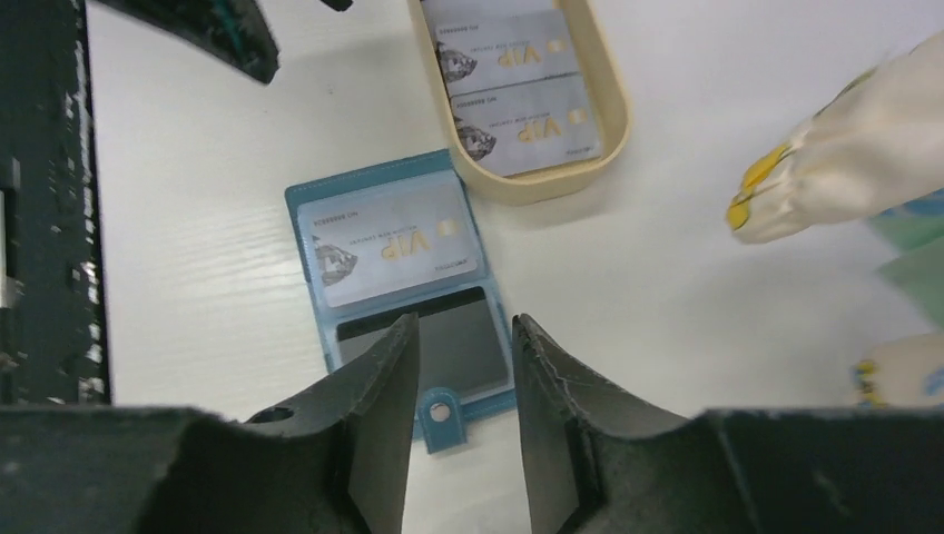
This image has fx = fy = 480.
Distance, please: fingertips to the blue card holder @ x=394, y=261. Give it in cm.
Answer: 13.0 cm.
How far does the TCP still need to travel forward to reach the level of the tan tray @ x=542, y=184 (cm)?
Answer: 11.6 cm.
Estimate how far the tan tray @ x=542, y=184 sits to the left or right of the gripper tips. Give it in cm.
Answer: Right by 4.1 cm.
